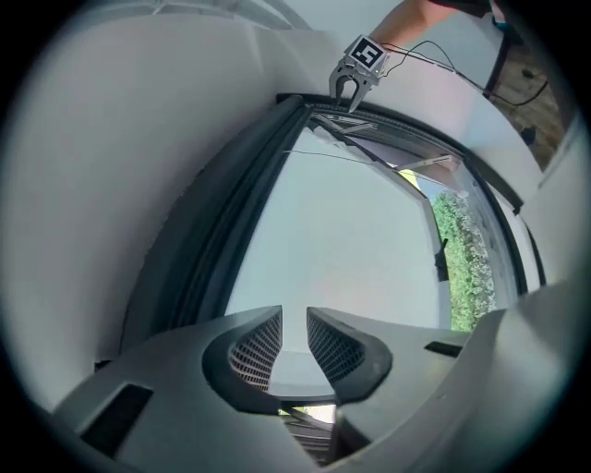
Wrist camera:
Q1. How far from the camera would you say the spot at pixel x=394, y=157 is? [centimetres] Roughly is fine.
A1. Approximately 53 centimetres.

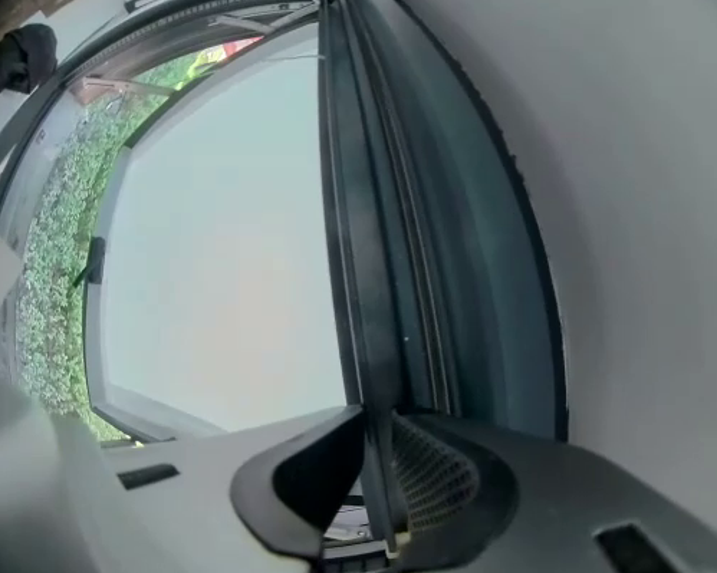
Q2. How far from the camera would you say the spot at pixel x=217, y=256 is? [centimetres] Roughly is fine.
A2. Approximately 28 centimetres.

